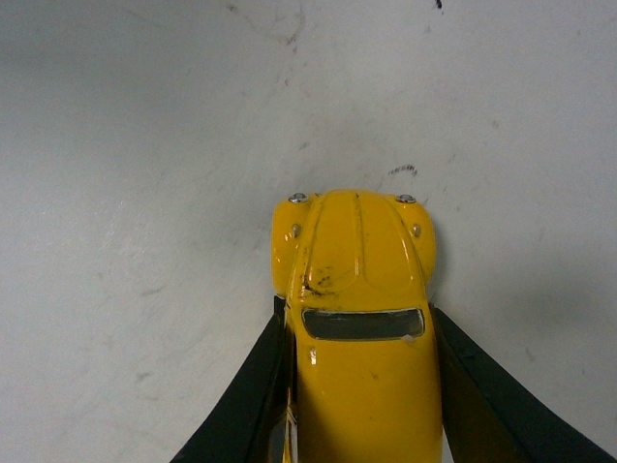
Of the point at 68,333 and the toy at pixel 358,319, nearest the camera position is the toy at pixel 358,319.
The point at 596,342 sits 13 centimetres from the camera.
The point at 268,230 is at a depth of 12 centimetres.
